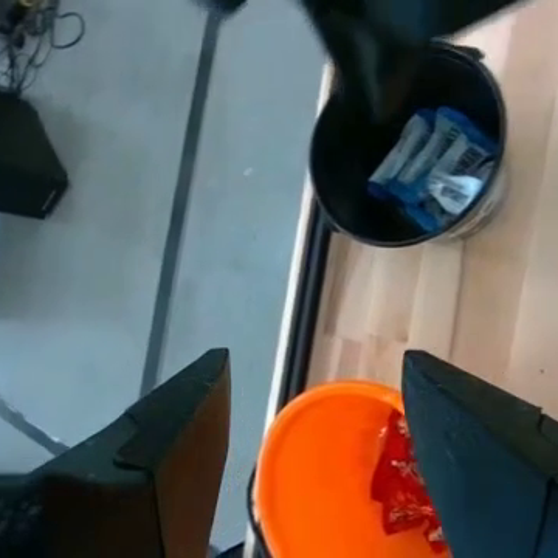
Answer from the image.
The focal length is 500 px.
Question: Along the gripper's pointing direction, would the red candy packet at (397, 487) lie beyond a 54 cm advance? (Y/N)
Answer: N

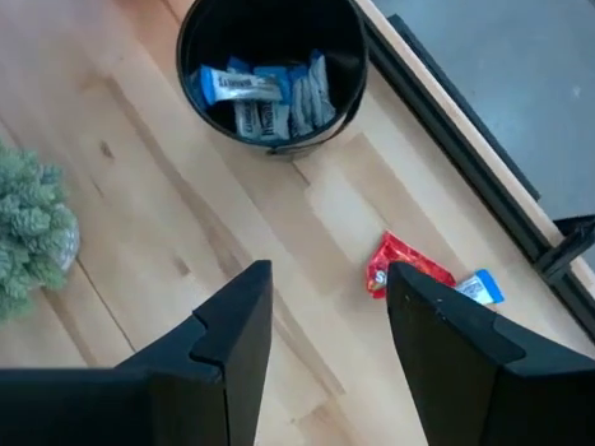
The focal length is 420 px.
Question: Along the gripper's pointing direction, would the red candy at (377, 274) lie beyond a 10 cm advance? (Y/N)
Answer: Y

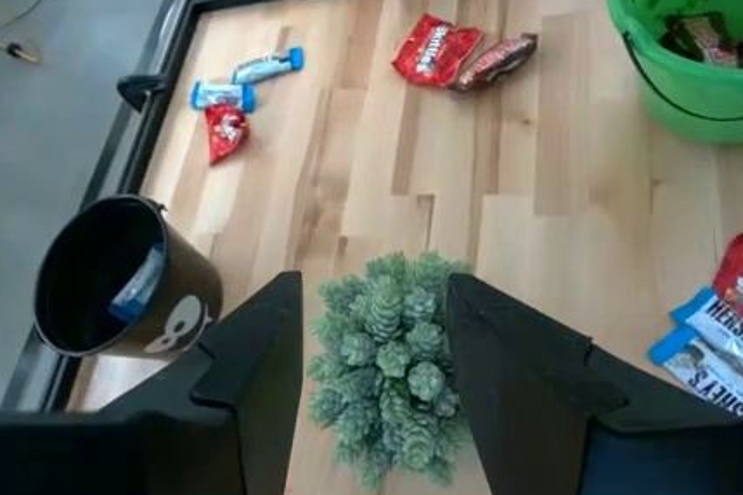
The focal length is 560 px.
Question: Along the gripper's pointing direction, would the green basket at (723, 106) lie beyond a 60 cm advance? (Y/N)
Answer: N

